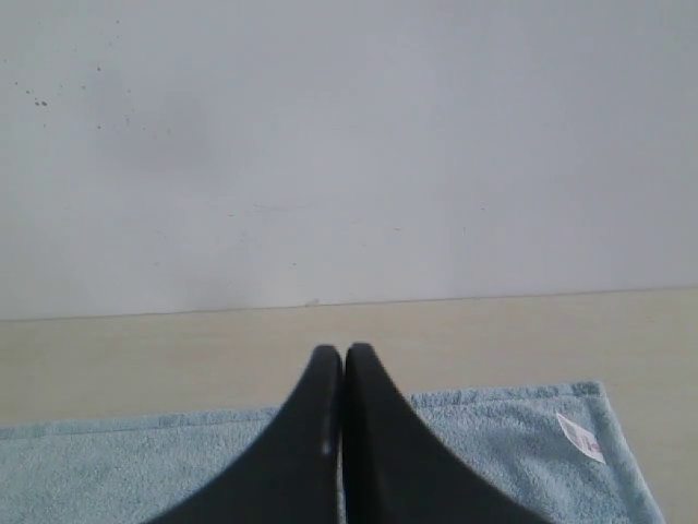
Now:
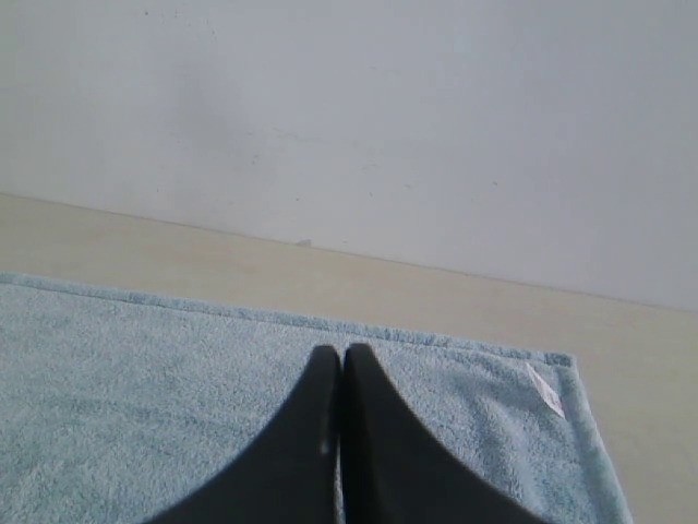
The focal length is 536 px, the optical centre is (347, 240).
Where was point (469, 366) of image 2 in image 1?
[501, 420]
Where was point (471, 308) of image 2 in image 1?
[489, 344]
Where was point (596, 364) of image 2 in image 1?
[623, 383]
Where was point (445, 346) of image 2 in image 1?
[473, 402]
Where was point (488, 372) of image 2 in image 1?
[520, 423]
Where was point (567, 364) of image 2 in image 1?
[595, 392]
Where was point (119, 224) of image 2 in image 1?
[131, 330]
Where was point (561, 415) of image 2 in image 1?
[600, 460]
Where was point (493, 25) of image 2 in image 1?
[442, 68]
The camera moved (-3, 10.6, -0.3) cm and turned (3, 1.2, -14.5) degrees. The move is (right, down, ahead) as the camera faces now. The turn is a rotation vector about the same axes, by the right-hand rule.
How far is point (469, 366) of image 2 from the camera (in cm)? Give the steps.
In image 1: (501, 420)
Lens distortion: small
Without the rotation = (501, 420) rotated by (-3, -1.2, 14.5) degrees = (438, 483)
Disparity in y = 483 - 366 = 117 px
Pixels from centre = 483 - 240 = 243 px
Depth = (focal length × move down - pixels from centre × move ahead) / disparity = (536 × 10.6 - 243 × (-0.3)) / 117 = (5681.6 - (-72.9)) / 117 = 5754.5 / 117 = 49.2 cm
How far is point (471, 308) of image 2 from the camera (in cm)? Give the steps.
In image 1: (489, 344)
Lens distortion: small
Without the rotation = (489, 344) rotated by (-3, -1.2, 14.5) degrees = (445, 404)
Disparity in y = 404 - 308 = 96 px
Pixels from centre = 404 - 240 = 164 px
Depth = (focal length × move down - pixels from centre × move ahead) / disparity = (536 × 10.6 - 164 × (-0.3)) / 96 = (5681.6 - (-49.2)) / 96 = 5730.8 / 96 = 59.7 cm
